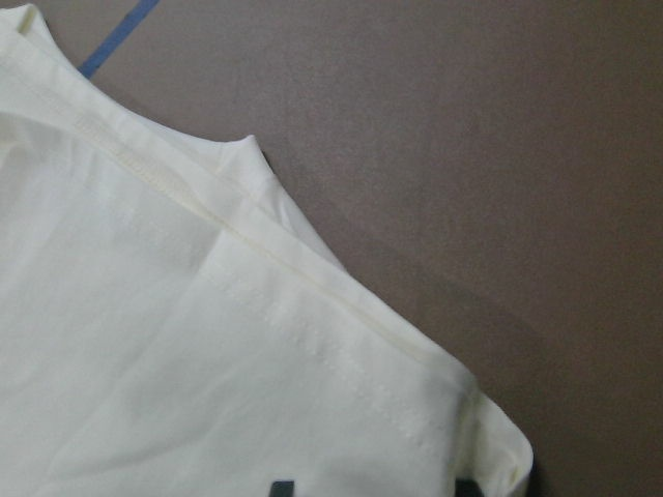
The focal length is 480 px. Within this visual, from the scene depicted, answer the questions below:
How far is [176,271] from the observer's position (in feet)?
0.63

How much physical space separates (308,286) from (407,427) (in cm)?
5.8

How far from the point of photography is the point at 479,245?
16.7 centimetres

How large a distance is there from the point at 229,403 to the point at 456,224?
0.10m

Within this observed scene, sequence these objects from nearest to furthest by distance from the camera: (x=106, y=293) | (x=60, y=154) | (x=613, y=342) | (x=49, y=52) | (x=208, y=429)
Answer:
(x=613, y=342) < (x=208, y=429) < (x=106, y=293) < (x=60, y=154) < (x=49, y=52)

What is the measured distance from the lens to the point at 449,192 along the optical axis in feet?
0.57

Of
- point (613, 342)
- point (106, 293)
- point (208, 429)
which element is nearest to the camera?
point (613, 342)

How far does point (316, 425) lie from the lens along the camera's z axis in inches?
6.34

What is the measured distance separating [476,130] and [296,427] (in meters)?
0.12

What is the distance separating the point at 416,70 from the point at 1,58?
8.82 inches

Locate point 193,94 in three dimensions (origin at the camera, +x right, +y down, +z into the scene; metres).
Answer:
(-0.064, -0.070, 0.219)

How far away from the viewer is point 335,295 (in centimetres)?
17.1

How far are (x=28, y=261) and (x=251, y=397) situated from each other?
12.3cm

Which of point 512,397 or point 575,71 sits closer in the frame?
point 512,397

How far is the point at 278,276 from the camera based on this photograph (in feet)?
0.58

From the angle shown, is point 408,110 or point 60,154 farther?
point 60,154

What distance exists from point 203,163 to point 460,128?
10.6cm

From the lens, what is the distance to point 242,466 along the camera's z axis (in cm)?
16.3

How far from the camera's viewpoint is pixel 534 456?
0.476 ft

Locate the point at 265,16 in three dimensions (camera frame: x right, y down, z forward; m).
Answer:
(-0.031, -0.107, 0.221)

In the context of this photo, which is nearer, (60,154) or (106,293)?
(106,293)

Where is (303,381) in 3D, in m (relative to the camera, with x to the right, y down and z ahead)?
(-0.010, 0.047, 0.166)

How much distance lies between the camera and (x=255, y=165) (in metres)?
0.20
